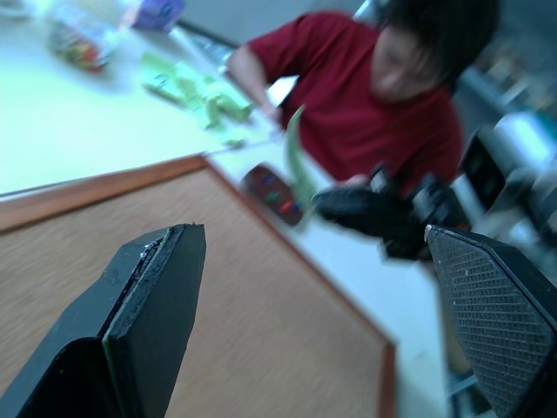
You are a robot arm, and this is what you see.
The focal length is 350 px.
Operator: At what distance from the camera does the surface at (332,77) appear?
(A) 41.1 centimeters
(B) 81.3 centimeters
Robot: (B)
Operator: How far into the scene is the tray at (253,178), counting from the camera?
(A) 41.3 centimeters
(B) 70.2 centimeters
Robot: (A)
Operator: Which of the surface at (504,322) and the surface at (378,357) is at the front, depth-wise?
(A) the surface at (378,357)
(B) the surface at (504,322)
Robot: (B)
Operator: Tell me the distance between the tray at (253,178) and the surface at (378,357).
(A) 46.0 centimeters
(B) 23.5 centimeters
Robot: (B)
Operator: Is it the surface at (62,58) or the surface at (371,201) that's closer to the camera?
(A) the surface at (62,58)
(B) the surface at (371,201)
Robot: (B)
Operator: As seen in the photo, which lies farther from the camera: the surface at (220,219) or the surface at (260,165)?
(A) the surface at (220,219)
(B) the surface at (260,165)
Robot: (B)
